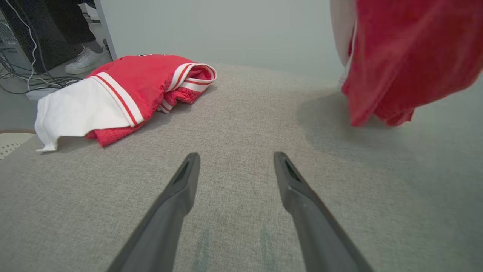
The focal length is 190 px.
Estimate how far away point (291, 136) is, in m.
0.227
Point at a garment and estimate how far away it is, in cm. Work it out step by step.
Pixel: (103, 107)
Edge pixels: (39, 138), (192, 61)
Size in pixels = √((192 - 39)² + (138 - 61)²) = 171 px
Actual size ≈ 21.2 cm
Distance = focal length × actual size / size in pixels = 190 × 21.2 / 171 = 23.6 cm
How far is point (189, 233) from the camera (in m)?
0.148
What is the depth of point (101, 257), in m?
0.134
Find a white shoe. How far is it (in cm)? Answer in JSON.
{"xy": [91, 59], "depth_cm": 121.0}
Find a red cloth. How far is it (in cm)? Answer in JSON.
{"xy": [416, 63], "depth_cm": 14.5}
